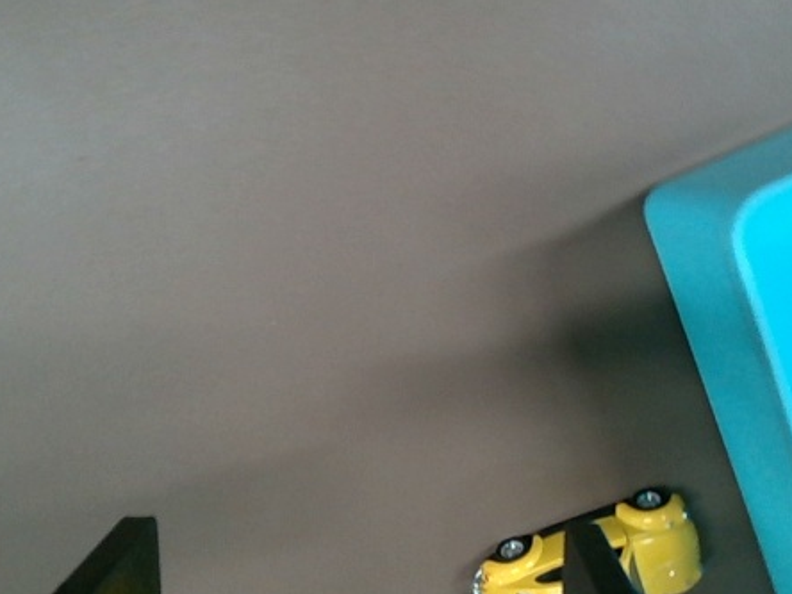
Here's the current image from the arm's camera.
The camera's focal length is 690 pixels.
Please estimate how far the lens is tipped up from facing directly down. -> About 14 degrees.
